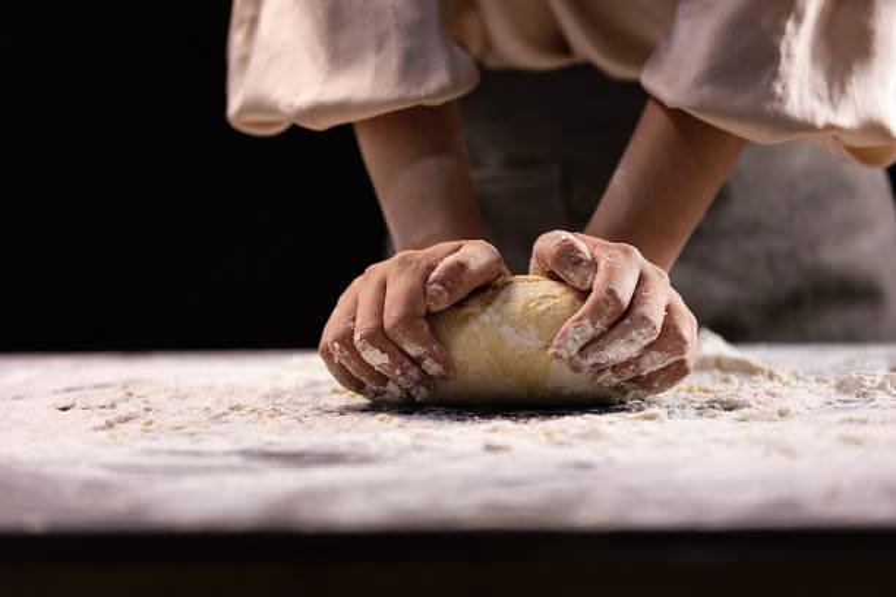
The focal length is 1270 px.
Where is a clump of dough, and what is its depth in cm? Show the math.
Pixel: (514, 347)
Edges: (429, 324), (627, 392)
Span in pixels = √((627 − 429)² + (392 − 324)²) = 209 px
Real span ≈ 11.5 cm
Depth = focal length × real span ÷ span in pixels = 1270 × 11.5 ÷ 209 = 69.9 cm
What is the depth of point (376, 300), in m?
0.69
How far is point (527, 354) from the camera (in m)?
0.69
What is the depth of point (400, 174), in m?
0.80
